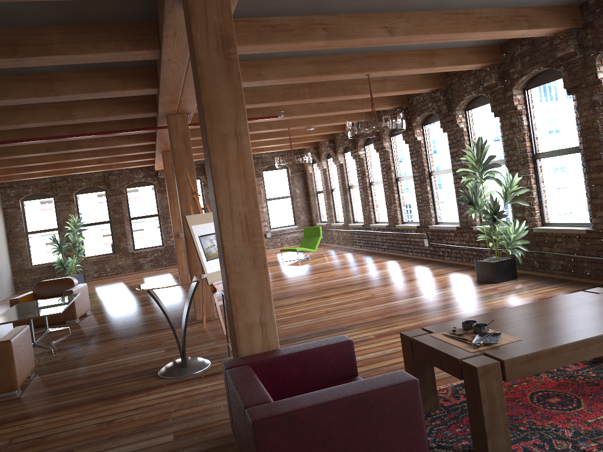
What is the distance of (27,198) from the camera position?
15.6m

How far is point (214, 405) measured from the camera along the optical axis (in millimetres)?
4252

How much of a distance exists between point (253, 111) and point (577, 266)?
5.81 m

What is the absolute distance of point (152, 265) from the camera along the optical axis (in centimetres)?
1642

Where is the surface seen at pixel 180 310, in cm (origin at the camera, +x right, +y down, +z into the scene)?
(-203, 182, 876)

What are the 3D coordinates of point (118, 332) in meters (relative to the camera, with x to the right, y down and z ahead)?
(-2.70, 1.93, 7.67)

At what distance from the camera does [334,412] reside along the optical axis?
248cm

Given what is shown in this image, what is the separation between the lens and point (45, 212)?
15.8 m

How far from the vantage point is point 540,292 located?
650 cm

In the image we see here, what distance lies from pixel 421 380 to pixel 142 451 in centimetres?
197

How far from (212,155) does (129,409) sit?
2.45 meters

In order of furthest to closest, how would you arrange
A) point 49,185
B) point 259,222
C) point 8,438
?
point 49,185, point 8,438, point 259,222

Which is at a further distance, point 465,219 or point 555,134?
point 465,219

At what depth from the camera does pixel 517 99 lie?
751 centimetres

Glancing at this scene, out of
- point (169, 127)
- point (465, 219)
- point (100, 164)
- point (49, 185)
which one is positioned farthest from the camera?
point (49, 185)

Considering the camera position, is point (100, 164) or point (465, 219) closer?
point (465, 219)

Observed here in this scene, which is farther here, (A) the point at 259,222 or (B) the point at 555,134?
(B) the point at 555,134

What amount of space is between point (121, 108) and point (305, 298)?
3991 mm

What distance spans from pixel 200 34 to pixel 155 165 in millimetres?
12116

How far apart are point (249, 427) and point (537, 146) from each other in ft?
21.2

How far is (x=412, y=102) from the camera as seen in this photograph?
10.2 meters

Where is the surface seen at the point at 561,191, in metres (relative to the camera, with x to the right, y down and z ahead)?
(3.56, -0.14, 7.13)

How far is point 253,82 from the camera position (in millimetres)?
6610
